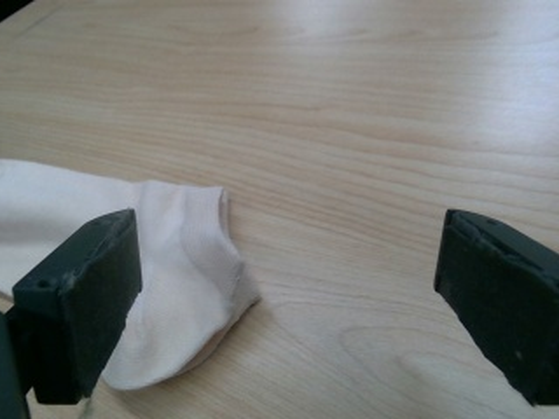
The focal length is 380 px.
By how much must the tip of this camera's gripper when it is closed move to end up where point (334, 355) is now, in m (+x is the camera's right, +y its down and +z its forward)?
(0.018, 0.047, 0.028)

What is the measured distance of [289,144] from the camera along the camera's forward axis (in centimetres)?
21.8

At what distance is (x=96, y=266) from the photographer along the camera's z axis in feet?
0.24

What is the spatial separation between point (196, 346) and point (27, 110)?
0.27 m

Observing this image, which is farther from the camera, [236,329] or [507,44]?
[507,44]

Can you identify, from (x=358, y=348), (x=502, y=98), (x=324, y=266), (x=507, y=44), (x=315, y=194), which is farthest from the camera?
(x=507, y=44)

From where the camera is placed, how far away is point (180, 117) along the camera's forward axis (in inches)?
10.02

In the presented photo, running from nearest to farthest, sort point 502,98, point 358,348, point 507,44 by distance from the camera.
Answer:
1. point 358,348
2. point 502,98
3. point 507,44

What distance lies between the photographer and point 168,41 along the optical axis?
0.34 metres

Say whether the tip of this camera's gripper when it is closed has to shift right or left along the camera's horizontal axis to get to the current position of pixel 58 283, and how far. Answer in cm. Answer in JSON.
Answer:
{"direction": "left", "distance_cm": 4.0}

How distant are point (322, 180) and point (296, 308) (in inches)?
2.77

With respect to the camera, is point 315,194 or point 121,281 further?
point 315,194

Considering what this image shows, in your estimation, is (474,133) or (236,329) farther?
(474,133)

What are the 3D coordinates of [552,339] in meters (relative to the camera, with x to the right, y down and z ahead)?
(0.045, 0.021, 0.065)

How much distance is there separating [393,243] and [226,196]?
84 millimetres

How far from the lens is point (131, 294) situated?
0.09m

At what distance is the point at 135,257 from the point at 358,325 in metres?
0.09

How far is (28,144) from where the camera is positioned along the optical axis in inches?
10.64

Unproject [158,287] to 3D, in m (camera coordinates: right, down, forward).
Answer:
(-0.053, 0.034, 0.161)

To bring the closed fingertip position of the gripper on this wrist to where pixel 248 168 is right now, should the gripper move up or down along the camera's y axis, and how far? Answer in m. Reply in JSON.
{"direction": "up", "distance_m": 0.029}

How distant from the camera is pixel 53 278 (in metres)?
0.06

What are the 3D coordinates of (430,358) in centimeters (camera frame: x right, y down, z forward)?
(5.3, 5.2, 13.5)

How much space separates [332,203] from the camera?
186 millimetres

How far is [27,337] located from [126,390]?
99mm

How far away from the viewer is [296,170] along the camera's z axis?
0.671ft

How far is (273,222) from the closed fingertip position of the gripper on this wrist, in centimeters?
7.2

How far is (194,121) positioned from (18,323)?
0.670 ft
